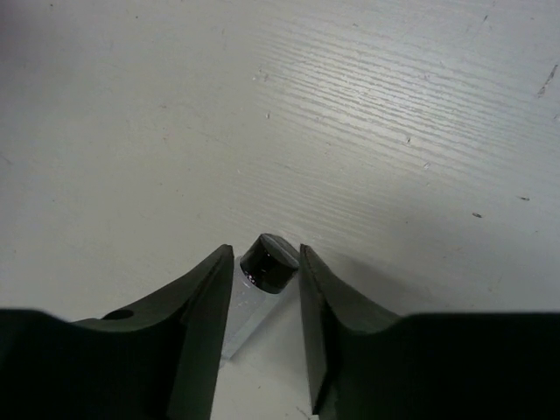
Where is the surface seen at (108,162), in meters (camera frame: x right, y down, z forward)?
(-0.128, -0.040, 0.254)

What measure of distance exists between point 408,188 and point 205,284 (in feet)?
0.42

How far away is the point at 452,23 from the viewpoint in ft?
0.55

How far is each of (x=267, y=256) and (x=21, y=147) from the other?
249 millimetres

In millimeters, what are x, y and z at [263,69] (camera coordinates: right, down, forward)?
(-10, -87, 204)

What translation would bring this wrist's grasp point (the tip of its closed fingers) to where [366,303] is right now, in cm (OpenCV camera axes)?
(2.8, 0.6, -6.3)

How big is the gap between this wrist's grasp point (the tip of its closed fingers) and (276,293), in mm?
45

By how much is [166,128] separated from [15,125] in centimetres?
15.6

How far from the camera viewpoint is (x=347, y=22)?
0.18 meters

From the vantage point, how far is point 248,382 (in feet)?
0.77

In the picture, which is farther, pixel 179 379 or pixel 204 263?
pixel 204 263

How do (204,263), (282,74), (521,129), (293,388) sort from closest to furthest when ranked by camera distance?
1. (204,263)
2. (521,129)
3. (282,74)
4. (293,388)

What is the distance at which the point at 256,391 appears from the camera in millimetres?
232

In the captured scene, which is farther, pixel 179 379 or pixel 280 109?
pixel 280 109

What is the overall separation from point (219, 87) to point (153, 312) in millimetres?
173

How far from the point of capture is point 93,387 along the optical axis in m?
0.05

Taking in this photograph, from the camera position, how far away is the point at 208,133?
0.22 m

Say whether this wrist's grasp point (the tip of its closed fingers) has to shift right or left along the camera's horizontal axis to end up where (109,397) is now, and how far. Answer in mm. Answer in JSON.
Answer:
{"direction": "left", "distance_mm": 19}

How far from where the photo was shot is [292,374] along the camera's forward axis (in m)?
0.22

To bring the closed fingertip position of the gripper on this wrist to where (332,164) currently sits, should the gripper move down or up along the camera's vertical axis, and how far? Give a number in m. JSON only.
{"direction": "up", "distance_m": 0.046}

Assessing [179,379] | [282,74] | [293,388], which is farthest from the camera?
[293,388]

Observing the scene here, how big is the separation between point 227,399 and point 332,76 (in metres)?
0.22

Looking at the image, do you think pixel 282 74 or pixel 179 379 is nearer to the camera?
pixel 179 379

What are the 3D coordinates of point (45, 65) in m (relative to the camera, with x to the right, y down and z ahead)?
(-0.184, -0.118, 0.265)

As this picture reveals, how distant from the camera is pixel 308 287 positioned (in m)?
0.11

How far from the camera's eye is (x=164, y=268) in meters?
0.25

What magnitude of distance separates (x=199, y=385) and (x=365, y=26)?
0.607 feet
